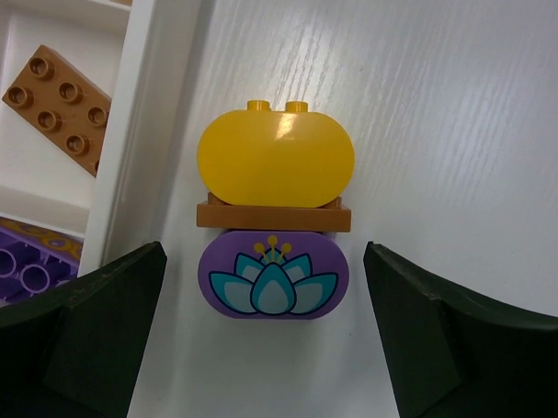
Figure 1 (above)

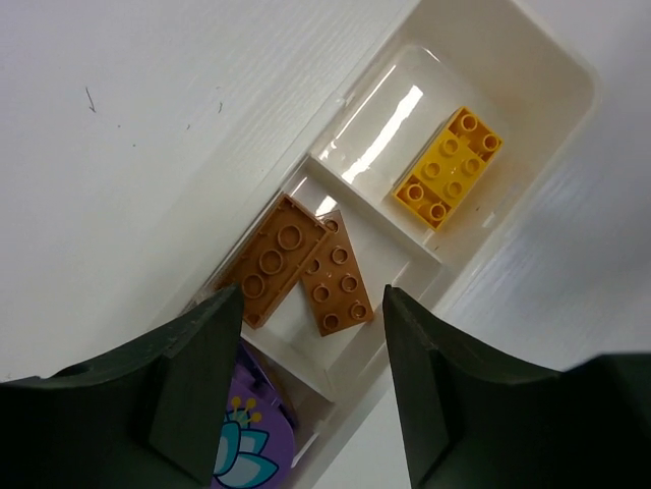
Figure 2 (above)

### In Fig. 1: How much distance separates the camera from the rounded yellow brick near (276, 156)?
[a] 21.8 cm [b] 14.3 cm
[b]

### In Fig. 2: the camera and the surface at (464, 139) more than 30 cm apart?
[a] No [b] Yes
[a]

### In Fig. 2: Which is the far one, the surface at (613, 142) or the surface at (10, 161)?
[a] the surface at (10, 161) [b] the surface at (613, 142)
[b]

